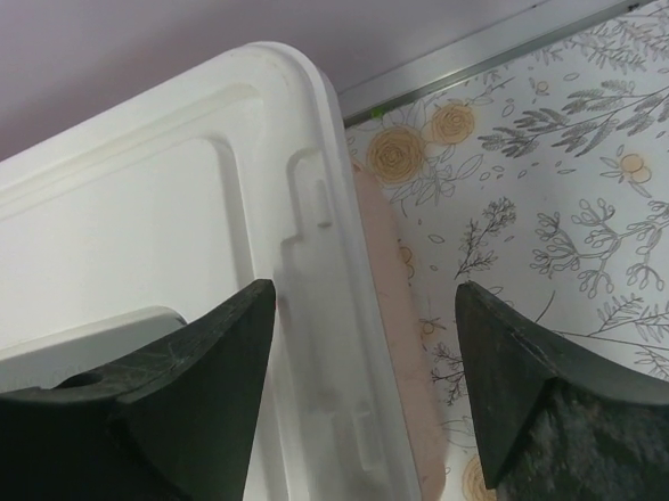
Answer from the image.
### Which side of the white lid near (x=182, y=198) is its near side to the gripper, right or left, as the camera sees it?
Right

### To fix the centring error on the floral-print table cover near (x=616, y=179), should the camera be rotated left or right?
Right

